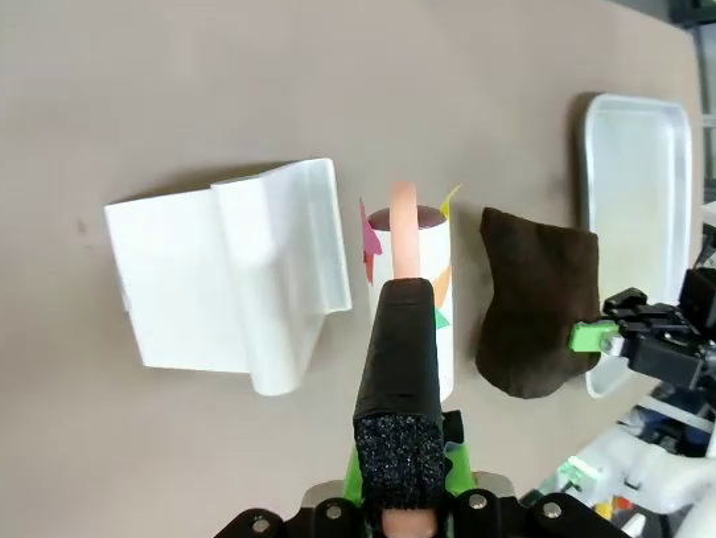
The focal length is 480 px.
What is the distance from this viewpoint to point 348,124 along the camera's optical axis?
1.069 ft

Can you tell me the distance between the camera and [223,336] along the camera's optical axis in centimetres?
25.0

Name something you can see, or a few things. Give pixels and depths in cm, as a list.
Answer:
- lint roller [407, 267]: 19.0 cm
- stand [226, 272]: 23.6 cm

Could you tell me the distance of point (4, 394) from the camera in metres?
0.23

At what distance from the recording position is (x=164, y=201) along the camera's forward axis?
0.24m

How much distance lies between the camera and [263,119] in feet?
0.97

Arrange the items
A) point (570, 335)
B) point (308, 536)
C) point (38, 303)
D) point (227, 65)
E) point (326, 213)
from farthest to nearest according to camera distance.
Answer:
point (570, 335) > point (326, 213) > point (227, 65) > point (38, 303) > point (308, 536)

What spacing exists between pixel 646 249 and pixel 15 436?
729 mm

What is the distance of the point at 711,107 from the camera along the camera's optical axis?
2528 millimetres

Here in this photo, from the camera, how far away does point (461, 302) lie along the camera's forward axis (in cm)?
41.2

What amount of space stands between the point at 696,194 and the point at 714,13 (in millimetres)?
2875

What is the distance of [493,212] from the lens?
0.37 m

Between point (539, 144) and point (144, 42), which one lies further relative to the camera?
point (539, 144)

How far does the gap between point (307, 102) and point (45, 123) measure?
0.552 feet

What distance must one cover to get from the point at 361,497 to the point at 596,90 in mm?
523

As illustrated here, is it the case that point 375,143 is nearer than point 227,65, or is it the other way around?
point 227,65

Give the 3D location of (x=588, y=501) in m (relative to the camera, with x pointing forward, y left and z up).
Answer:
(0.814, -0.470, -0.468)

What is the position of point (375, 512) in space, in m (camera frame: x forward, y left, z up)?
(0.102, -0.004, -0.057)
